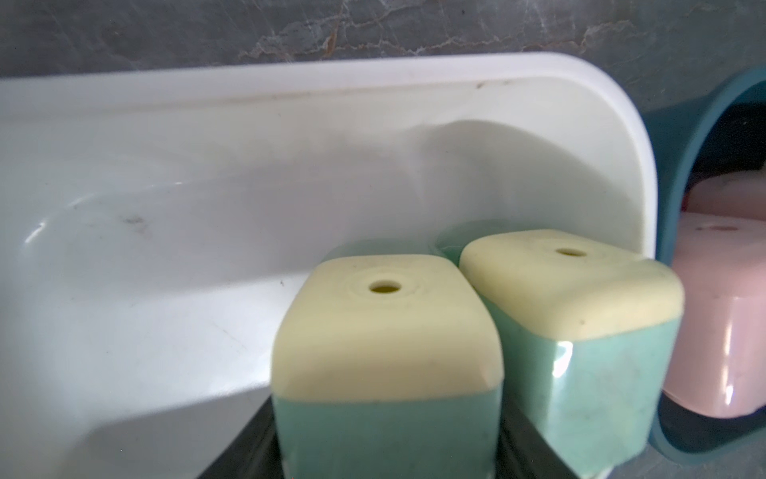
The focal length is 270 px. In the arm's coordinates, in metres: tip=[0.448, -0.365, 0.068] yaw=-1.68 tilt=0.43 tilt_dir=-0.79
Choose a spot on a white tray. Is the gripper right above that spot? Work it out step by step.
White tray: pixel (184, 185)
Where the gripper would land: (361, 322)
Offset right in the image: about -0.074 m
Offset up in the image: about 0.066 m
Image right, in the arm's axes = (cos(yaw), sin(yaw)) = (cos(-1.68), sin(-1.68)) = (-0.109, -0.994)
Image up, in the arm's axes = (-sin(yaw), cos(yaw)) = (0.994, -0.109)
Move = offset right * image right + offset up * image up = -0.074 * (-0.109, -0.994) + 0.066 * (0.994, -0.109) = (0.074, 0.066) m
Target = tip + move = (0.448, -0.365) + (0.074, 0.066) = (0.522, -0.299) m
Distance to move = sqrt(0.074^2 + 0.066^2) = 0.099 m
Lined up (within 0.02 m)? 0.099 >= 0.02, so no
